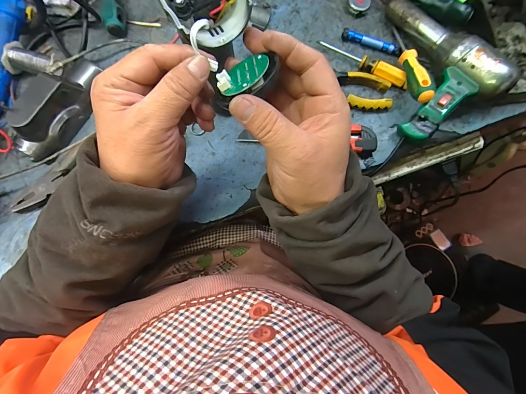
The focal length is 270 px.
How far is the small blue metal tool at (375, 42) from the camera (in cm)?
41.3
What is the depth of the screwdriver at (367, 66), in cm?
40.1
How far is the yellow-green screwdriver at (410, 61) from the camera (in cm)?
37.8
